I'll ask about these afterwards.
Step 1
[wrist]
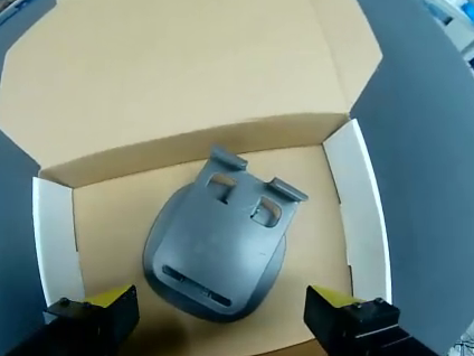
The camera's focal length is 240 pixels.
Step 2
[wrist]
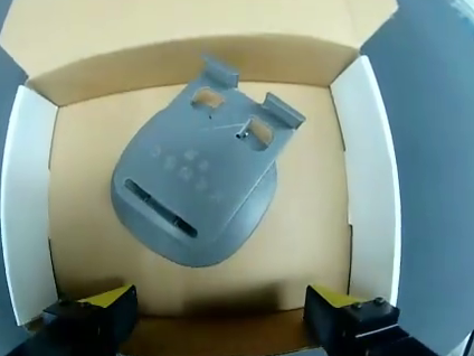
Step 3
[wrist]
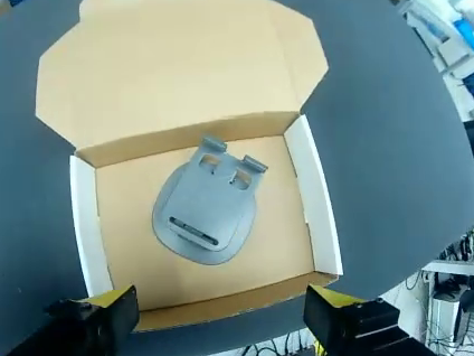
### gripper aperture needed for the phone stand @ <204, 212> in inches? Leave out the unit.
3.4

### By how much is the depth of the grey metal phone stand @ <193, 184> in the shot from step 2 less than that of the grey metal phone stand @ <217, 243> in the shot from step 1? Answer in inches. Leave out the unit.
0.8

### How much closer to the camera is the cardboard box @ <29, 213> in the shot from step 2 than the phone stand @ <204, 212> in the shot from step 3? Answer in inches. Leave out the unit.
3.4

